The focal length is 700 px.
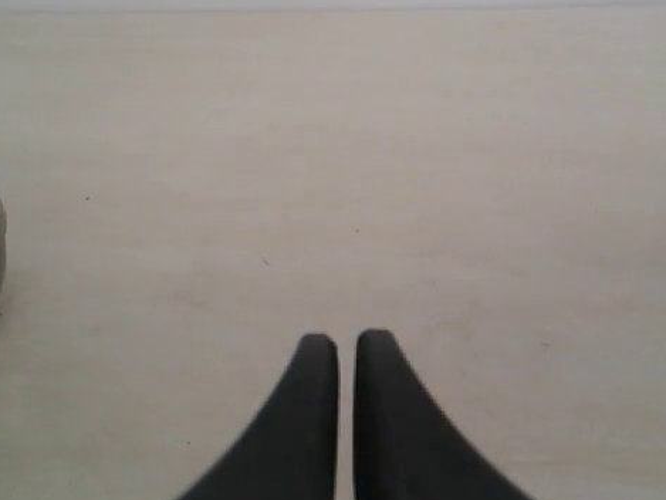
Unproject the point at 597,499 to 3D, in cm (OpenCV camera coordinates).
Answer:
(10.2, 9.6, 27.9)

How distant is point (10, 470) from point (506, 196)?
0.30 meters

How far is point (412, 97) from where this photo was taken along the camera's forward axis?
52.7 cm

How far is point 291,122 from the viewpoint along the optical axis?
1.671 feet

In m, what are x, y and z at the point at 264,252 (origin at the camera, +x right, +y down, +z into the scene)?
(-0.039, 0.001, 0.402)

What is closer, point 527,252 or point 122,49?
point 527,252

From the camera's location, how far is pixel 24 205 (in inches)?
17.78

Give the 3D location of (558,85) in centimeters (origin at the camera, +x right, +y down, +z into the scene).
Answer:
(17.3, -12.5, 52.6)

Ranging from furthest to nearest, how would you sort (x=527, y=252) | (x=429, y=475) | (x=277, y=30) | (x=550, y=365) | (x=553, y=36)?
(x=277, y=30) → (x=553, y=36) → (x=527, y=252) → (x=550, y=365) → (x=429, y=475)

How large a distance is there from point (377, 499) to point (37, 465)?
0.27 m

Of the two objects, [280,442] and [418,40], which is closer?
[280,442]

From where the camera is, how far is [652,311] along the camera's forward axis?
34.8cm

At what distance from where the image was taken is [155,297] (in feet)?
1.25

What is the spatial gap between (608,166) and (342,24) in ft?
0.99

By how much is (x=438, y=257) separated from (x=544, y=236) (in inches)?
2.50

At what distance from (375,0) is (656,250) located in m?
0.38

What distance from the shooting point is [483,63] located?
562mm

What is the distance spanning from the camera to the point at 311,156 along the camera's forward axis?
47.4cm

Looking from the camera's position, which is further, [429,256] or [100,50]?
[100,50]

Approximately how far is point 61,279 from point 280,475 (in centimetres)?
35.2

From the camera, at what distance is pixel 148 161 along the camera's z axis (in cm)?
48.1

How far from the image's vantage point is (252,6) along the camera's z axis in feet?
2.19

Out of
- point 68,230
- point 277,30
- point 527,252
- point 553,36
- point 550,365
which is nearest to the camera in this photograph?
point 550,365
